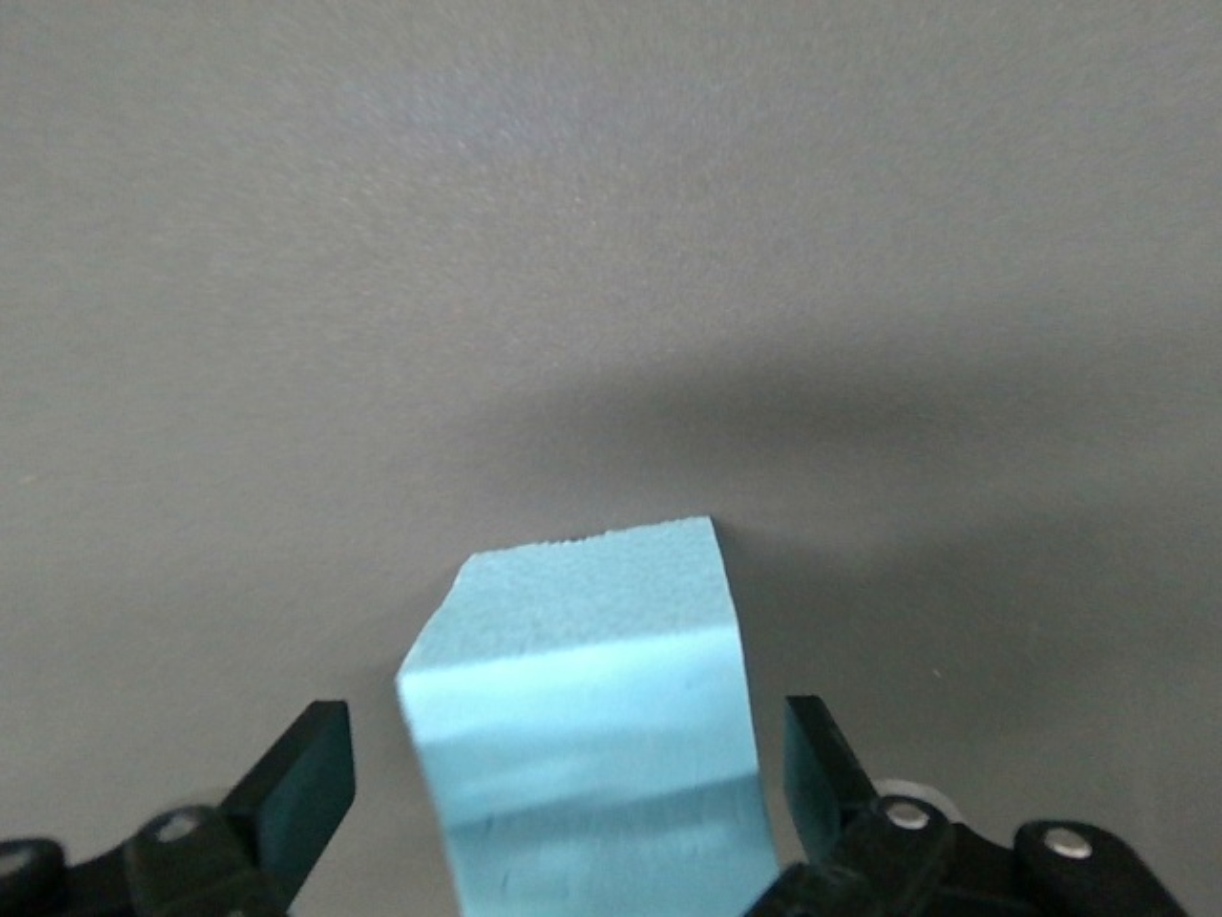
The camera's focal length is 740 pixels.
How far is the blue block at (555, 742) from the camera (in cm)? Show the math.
Actual size ≈ 5.4 cm
Opposite edges: (422, 765), (748, 711)
Apparent size = sqrt((748 - 422)^2 + (765 - 711)^2) = 330 px
Depth = focal length * actual size / apparent size = 740 * 5.4 / 330 = 12.1 cm
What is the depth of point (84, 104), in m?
0.157
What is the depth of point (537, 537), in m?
0.175
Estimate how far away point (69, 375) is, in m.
0.170
